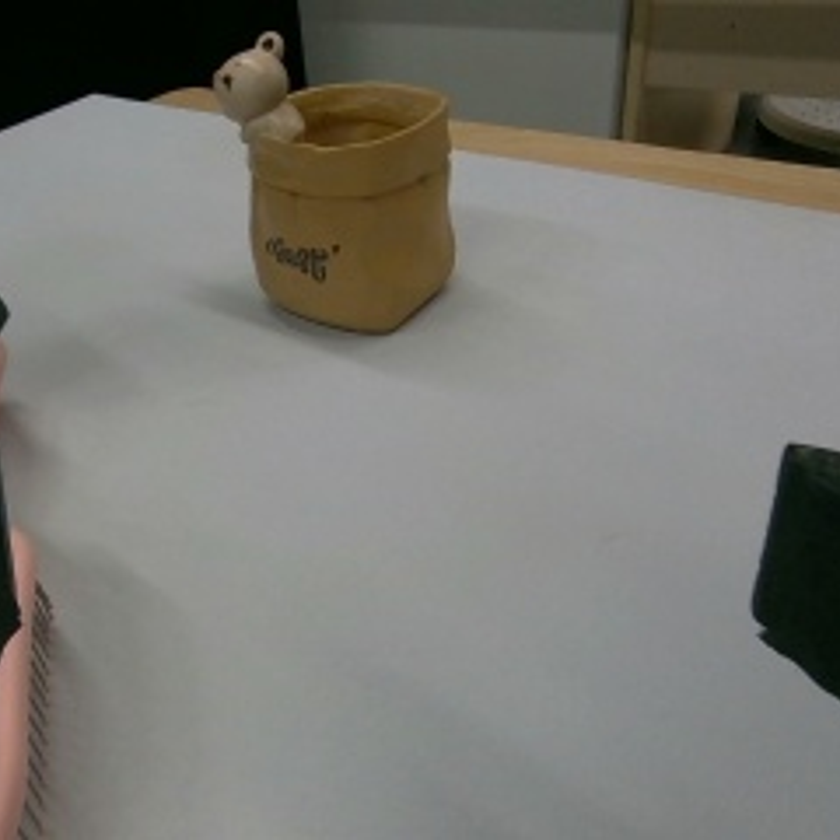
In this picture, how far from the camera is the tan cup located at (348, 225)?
Approximately 27.5 centimeters
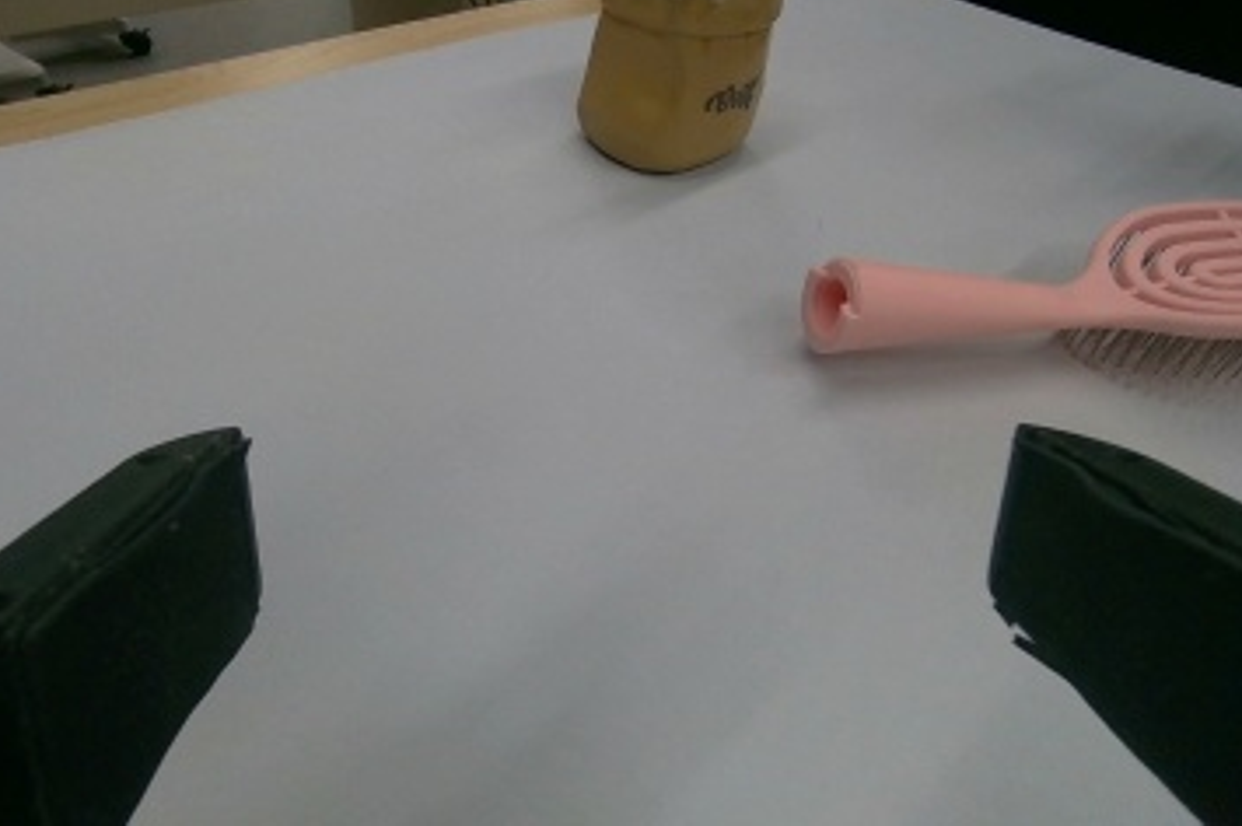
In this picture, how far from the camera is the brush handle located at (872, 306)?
Approximately 23.1 centimeters
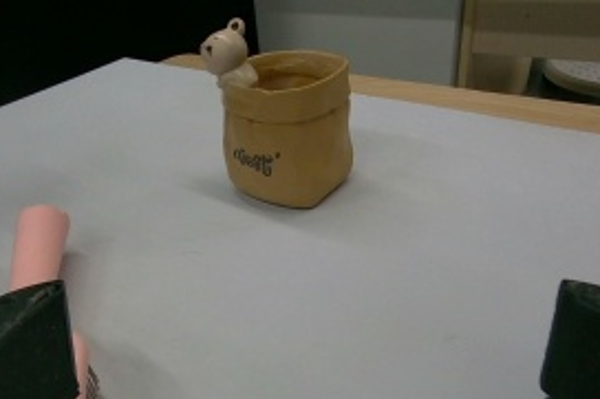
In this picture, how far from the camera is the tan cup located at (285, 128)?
Approximately 27.0 centimeters
